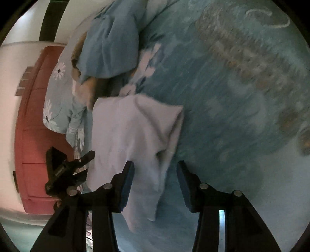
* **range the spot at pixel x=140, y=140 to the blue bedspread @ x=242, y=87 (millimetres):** 114
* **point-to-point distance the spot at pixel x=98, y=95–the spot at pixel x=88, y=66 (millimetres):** 81
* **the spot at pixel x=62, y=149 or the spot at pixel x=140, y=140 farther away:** spot at pixel x=62, y=149
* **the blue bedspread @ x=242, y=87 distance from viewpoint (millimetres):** 75
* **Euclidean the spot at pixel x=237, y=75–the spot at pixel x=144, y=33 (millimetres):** 208
